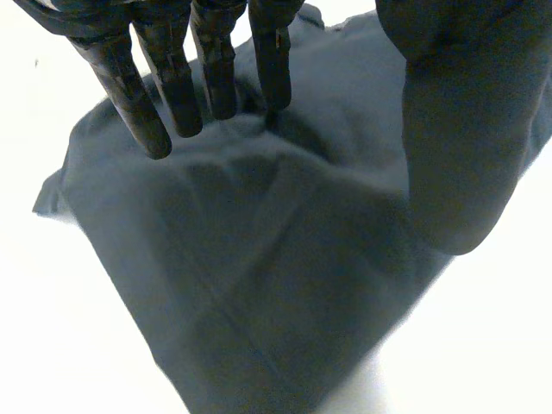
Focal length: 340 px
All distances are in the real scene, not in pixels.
dist the point at (16, 104) to the point at (21, 63)?
Answer: 7.3 centimeters
Are the camera and the point at (16, 104) more than 90 centimeters apart? Answer yes or no.
Answer: no
The point at (21, 63) is how far from the camera?
Answer: 58.7 centimeters
